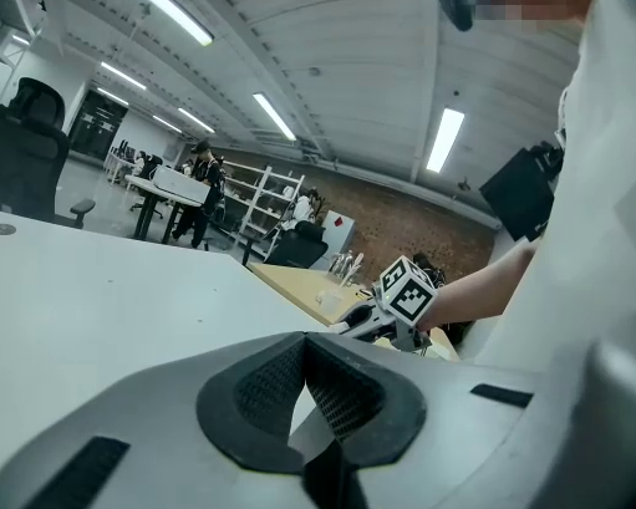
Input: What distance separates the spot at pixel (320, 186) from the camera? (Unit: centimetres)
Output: 394.7 centimetres
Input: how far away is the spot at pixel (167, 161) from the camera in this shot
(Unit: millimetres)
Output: 3961 millimetres
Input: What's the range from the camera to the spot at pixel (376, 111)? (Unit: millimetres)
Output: 2148 millimetres
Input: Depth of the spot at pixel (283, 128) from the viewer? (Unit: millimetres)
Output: 2784 millimetres
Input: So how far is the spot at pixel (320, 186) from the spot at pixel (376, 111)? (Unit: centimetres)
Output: 200.8 centimetres
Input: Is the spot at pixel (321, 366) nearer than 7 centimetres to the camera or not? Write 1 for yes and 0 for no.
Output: 0
